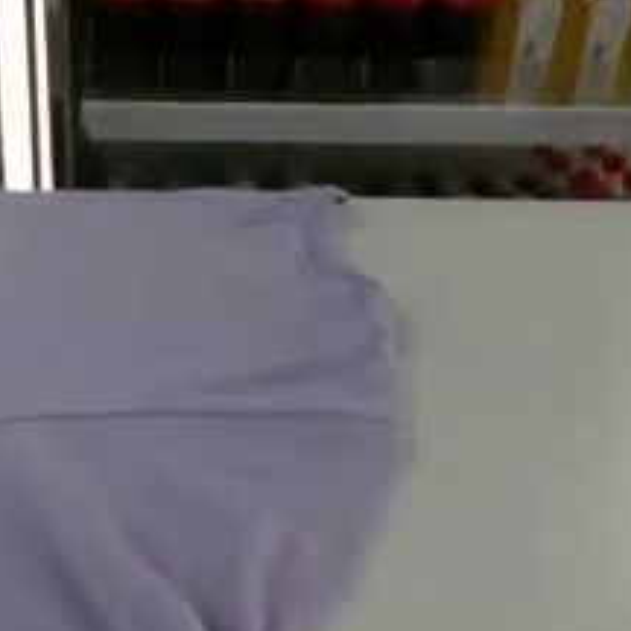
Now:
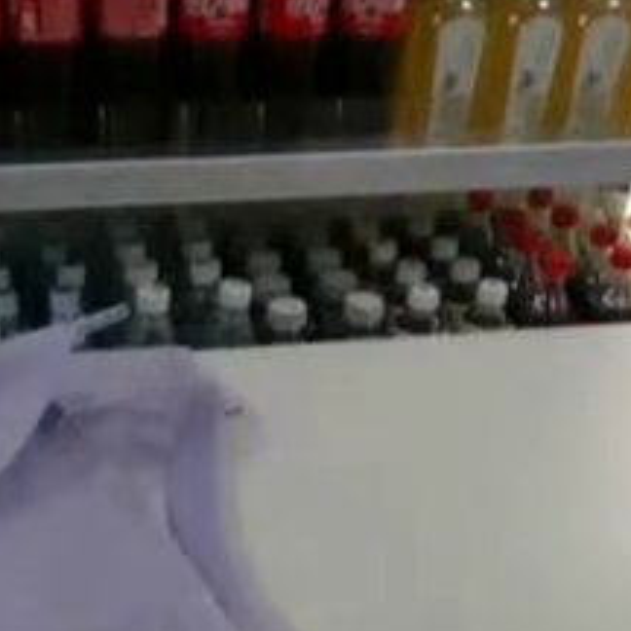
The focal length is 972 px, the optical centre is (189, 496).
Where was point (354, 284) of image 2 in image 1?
hidden
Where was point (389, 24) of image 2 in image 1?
out of view
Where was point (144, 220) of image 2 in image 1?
[258, 165]
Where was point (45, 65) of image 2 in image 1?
[187, 19]
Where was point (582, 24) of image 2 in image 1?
out of view
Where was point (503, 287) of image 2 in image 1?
hidden
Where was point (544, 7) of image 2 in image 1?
out of view
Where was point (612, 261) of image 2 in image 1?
out of view
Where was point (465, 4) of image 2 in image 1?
out of view
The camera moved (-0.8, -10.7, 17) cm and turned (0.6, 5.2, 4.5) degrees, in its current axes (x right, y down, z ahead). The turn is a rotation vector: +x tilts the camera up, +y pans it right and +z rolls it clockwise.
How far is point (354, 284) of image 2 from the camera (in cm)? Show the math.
Match in image 1: hidden, so can't triangulate
Depth ≈ 100.4 cm
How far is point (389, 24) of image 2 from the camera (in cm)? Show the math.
Match in image 1: out of view, so can't triangulate
Depth ≈ 84.2 cm
